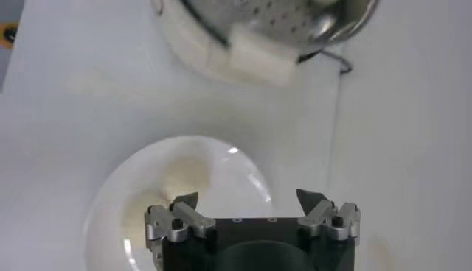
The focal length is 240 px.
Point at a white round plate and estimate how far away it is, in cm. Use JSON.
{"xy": [184, 165], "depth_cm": 40.8}
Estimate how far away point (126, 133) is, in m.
0.381
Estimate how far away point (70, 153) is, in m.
0.350
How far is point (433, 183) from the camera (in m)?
0.371
